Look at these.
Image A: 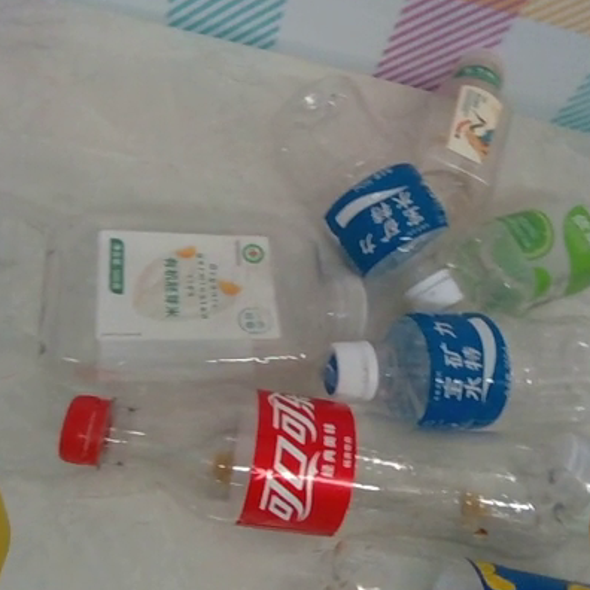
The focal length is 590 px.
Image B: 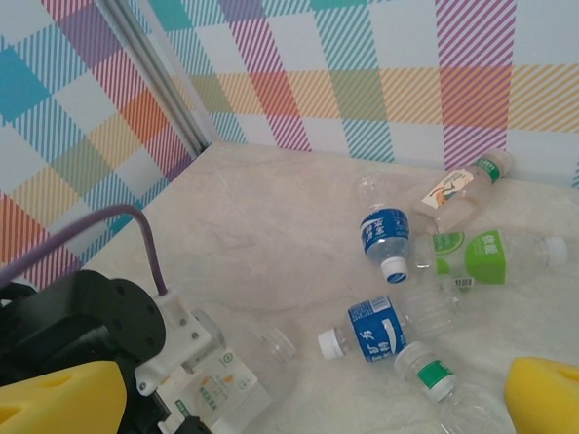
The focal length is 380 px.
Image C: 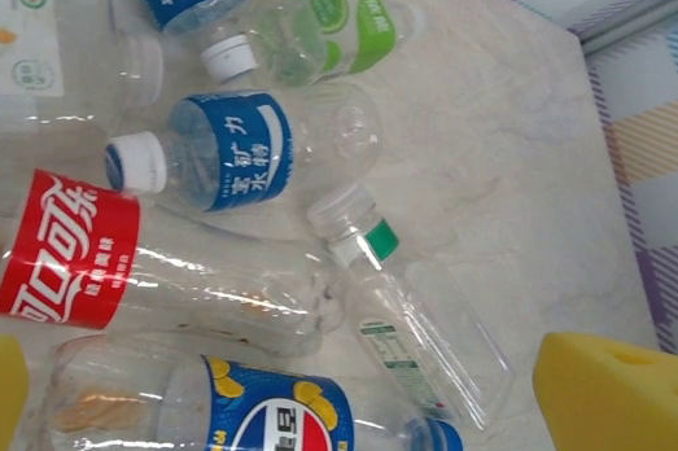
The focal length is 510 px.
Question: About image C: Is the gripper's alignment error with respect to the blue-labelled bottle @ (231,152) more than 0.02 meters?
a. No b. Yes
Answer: b

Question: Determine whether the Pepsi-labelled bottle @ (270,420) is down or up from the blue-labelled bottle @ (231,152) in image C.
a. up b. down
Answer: b

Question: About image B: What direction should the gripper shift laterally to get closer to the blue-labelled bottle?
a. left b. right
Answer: b

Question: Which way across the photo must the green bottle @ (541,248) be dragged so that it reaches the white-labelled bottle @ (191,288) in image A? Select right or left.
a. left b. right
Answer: a

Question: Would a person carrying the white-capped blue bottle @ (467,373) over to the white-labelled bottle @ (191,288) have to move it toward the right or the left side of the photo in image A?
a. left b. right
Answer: a

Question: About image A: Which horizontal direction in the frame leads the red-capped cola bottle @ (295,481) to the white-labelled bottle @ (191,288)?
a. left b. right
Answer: a

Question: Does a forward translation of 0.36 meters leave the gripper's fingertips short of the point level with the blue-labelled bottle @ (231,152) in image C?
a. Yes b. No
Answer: b

